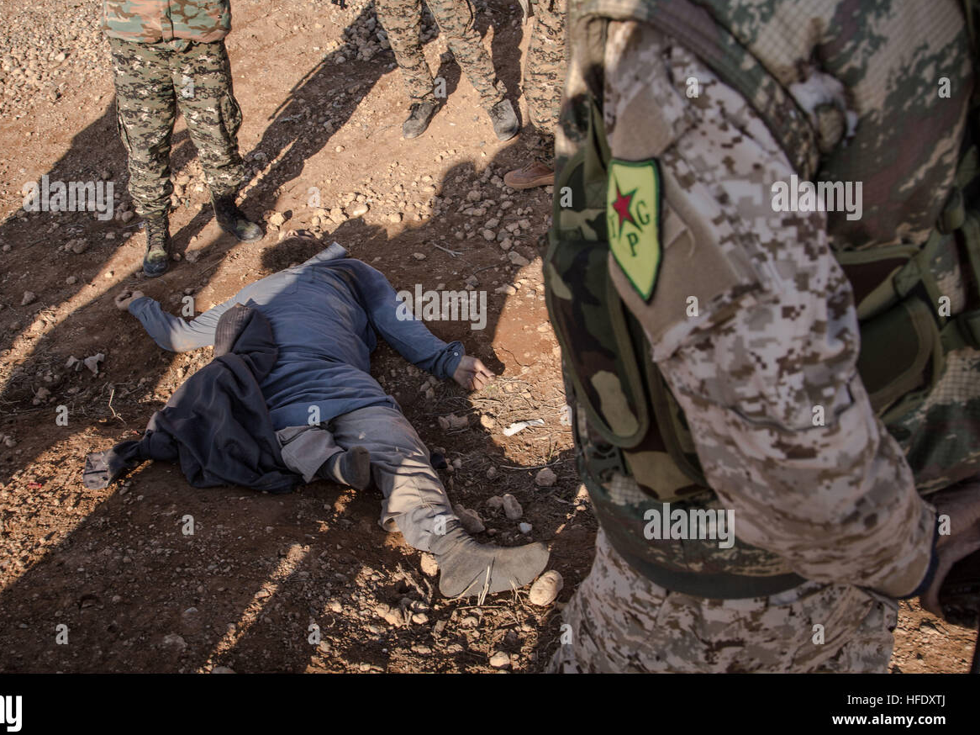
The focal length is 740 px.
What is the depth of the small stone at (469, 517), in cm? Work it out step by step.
Edge pixels: (458, 503), (479, 533)
True size ≈ 13.7 cm
Size in pixels = √((479 - 458)² + (533 - 503)²) = 37 px
Distance from the camera = focal length × true size / size in pixels = 740 × 13.7 / 37 = 274.0 cm
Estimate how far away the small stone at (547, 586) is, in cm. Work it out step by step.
Edge pixels: (556, 571), (534, 606)
True size ≈ 13.4 cm
Size in pixels = √((556 - 534)² + (606 - 571)²) = 41 px
Distance from the camera = focal length × true size / size in pixels = 740 × 13.4 / 41 = 241.9 cm
